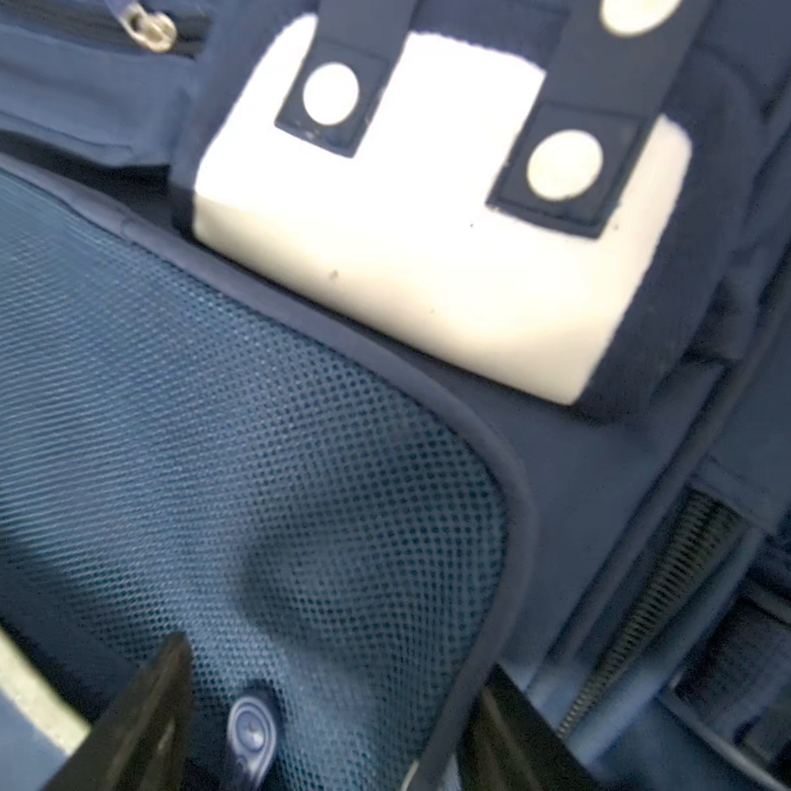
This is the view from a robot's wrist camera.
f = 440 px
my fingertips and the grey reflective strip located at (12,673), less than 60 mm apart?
No.

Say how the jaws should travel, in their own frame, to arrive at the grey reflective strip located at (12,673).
Left: 81 mm, then down: 20 mm, then forward: 7 mm.

